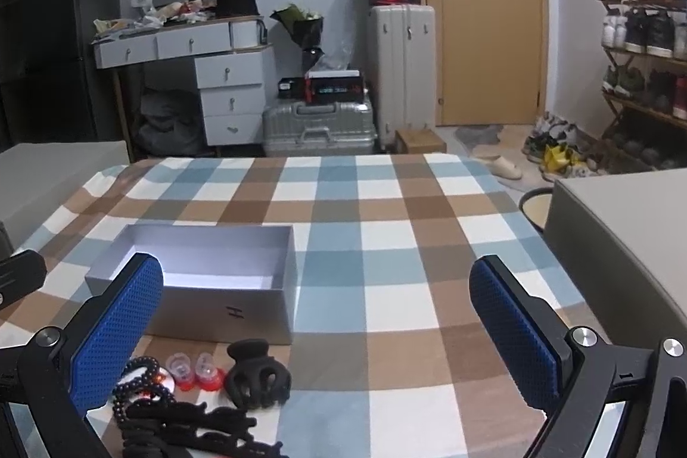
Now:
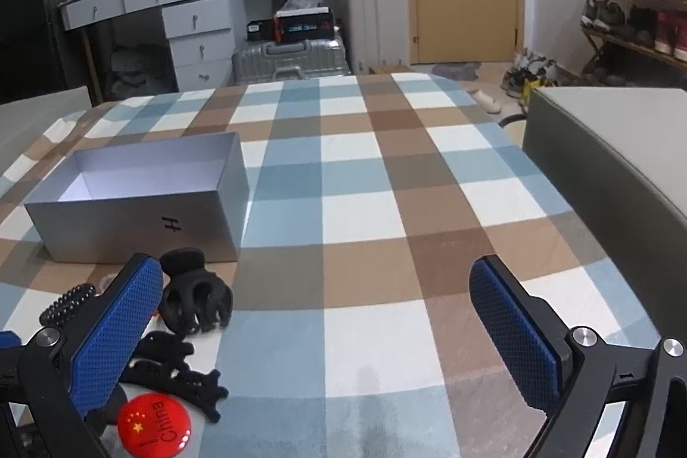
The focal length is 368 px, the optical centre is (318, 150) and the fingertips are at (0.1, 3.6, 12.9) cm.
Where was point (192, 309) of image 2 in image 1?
[259, 391]
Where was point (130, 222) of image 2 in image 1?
[194, 307]
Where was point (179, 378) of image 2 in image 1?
[244, 447]
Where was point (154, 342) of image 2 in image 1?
[221, 416]
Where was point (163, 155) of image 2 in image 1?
[218, 240]
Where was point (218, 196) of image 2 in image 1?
[282, 295]
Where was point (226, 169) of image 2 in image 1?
[283, 266]
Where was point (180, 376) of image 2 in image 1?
[246, 445]
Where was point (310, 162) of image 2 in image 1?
[351, 250]
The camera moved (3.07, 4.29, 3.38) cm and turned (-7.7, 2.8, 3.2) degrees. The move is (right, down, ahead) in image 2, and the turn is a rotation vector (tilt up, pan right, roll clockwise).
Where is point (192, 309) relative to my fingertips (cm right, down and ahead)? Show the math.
In image 1: (259, 391)
Lens distortion: too large to triangulate
Depth by eye ≈ 19.0 cm
Right of the camera ≈ -7.3 cm
Down from the camera ≈ 9.2 cm
From the fingertips = (right, down, depth) - fingertips = (-7.3, 9.2, 19.0) - (0.1, 3.6, 12.9) = (-7.4, 5.6, 6.1) cm
Between the fingers? no
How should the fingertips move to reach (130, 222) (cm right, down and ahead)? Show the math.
In image 1: (194, 307)
Lens distortion: too large to triangulate
Depth by eye ≈ 23.8 cm
Right of the camera ≈ -13.6 cm
Down from the camera ≈ 5.2 cm
From the fingertips = (right, down, depth) - fingertips = (-13.6, 5.2, 23.8) - (0.1, 3.6, 12.9) = (-13.7, 1.6, 10.9) cm
Between the fingers? no
